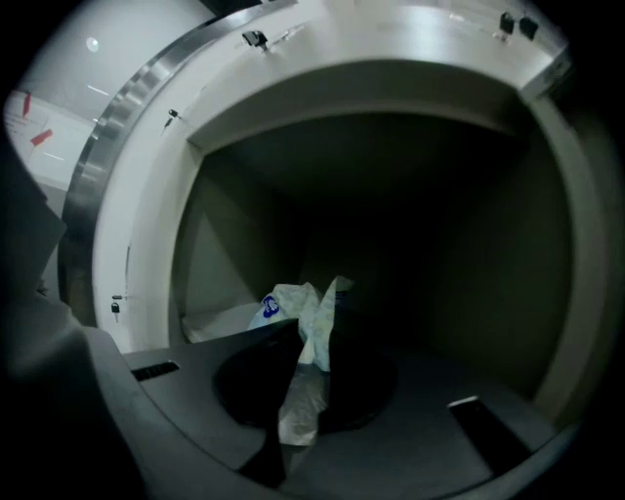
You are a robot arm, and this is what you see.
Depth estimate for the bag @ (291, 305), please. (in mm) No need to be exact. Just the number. 135
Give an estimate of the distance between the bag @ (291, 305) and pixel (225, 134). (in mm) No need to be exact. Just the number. 164
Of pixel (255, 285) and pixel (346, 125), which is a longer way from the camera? pixel (255, 285)
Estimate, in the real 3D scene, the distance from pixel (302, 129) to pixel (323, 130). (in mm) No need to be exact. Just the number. 15
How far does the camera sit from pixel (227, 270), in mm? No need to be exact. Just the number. 219
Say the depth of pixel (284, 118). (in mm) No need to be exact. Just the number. 75
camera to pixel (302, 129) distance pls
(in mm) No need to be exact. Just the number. 82
